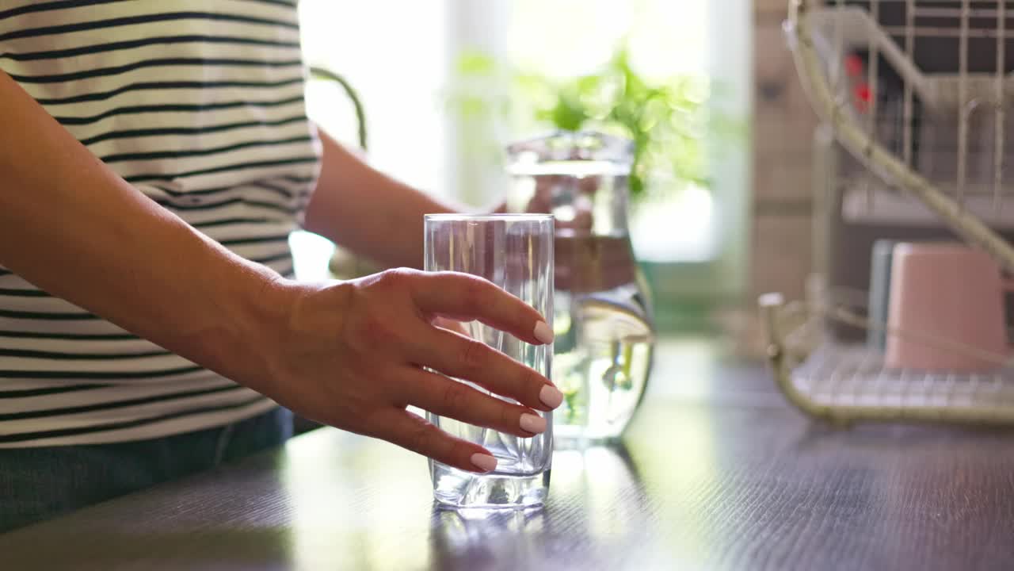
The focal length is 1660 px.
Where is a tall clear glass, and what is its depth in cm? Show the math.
Location: (533, 285)
Opposite edges: (497, 214), (499, 505)
Apparent span = √((499 − 497)² + (505 − 214)²) = 291 px
Physical span ≈ 16.3 cm
Distance = focal length × physical span ÷ apparent span = 1660 × 16.3 ÷ 291 = 93.0 cm
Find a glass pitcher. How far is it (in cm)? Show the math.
Location: (589, 275)
Opposite edges: (568, 132), (614, 437)
Apparent span = √((614 − 568)² + (437 − 132)²) = 308 px
Physical span ≈ 21.3 cm
Distance = focal length × physical span ÷ apparent span = 1660 × 21.3 ÷ 308 = 114.8 cm
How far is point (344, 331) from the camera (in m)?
0.905
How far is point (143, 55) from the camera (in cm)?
117.0
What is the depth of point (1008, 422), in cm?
124.7
